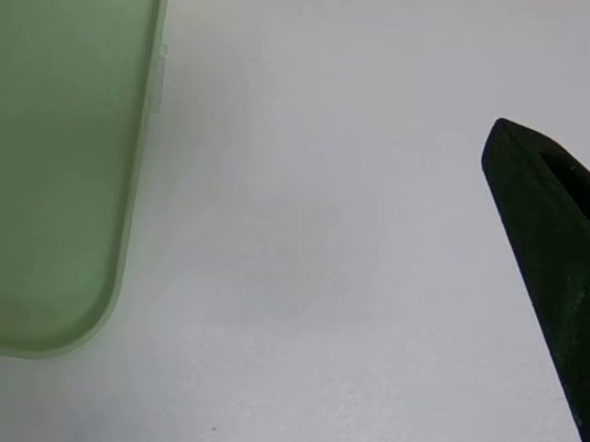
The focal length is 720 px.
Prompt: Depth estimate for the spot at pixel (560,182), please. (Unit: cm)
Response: 11.0

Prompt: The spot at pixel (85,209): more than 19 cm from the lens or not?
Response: yes

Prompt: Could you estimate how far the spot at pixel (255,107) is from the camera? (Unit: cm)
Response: 31.3

